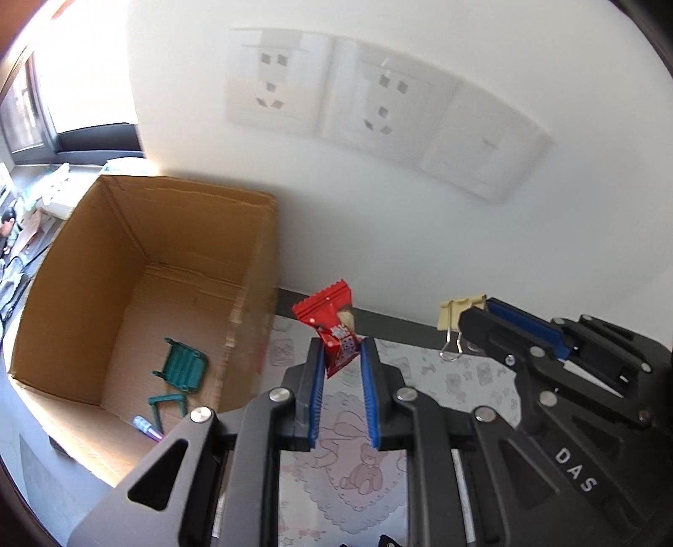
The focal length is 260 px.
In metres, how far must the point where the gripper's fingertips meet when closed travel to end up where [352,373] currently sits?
0.28

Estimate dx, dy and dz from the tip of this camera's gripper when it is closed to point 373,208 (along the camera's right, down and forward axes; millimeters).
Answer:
(33, -109, 114)

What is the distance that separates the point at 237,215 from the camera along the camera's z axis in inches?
9.83

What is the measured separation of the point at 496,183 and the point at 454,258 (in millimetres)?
119

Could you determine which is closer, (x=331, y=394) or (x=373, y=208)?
(x=373, y=208)

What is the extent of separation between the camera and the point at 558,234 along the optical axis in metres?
0.22

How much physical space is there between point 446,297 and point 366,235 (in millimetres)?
177

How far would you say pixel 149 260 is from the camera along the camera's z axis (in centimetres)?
34.1

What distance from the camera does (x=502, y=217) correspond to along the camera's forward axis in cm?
22.2

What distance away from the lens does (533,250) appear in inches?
9.87

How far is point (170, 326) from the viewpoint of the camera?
33.4 centimetres

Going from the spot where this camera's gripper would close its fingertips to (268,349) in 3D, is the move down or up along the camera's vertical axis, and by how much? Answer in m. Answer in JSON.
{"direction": "down", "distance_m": 0.063}

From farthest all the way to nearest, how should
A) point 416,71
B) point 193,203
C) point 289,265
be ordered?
point 289,265 > point 193,203 > point 416,71

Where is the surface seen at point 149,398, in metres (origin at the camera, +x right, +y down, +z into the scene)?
(-0.281, 0.167, 0.279)

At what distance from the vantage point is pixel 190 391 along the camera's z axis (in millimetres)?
301

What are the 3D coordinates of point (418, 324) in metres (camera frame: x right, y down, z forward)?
(0.145, 0.074, 0.466)

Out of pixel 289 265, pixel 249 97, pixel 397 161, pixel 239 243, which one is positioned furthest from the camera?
pixel 289 265

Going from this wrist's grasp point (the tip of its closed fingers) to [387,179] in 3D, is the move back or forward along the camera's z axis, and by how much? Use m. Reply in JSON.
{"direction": "forward", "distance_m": 0.081}

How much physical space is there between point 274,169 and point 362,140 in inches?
3.34

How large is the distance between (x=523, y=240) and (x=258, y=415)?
0.30 metres

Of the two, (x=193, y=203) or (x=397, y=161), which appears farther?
(x=193, y=203)

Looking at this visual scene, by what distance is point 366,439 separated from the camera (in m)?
0.35

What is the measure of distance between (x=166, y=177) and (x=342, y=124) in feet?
0.61

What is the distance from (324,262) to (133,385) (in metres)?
0.35

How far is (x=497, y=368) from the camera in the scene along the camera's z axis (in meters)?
0.47

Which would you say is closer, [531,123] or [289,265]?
[531,123]

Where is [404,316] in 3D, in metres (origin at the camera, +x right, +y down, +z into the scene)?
(0.111, 0.055, 0.446)
